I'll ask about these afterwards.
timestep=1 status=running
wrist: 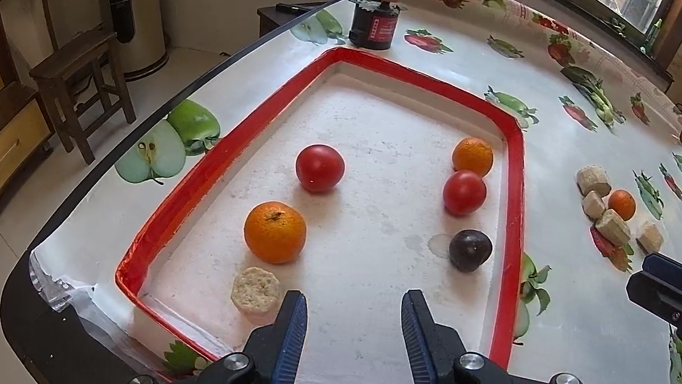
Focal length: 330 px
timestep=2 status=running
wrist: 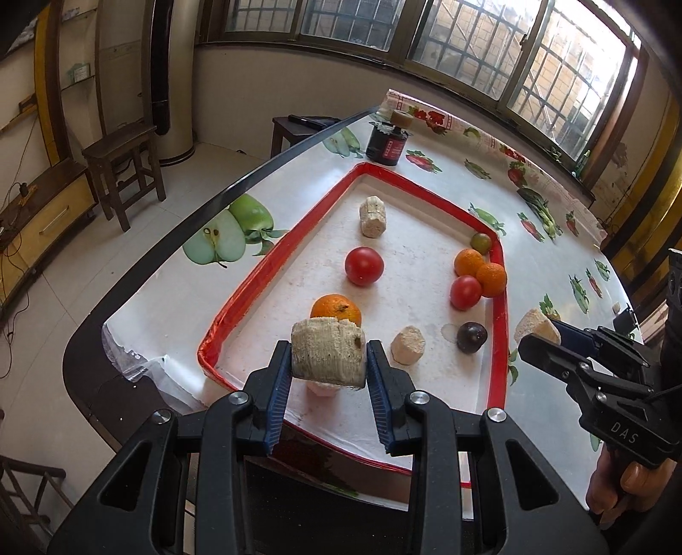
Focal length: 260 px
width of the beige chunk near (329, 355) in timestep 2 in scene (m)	0.032
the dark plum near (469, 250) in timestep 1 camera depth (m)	0.194
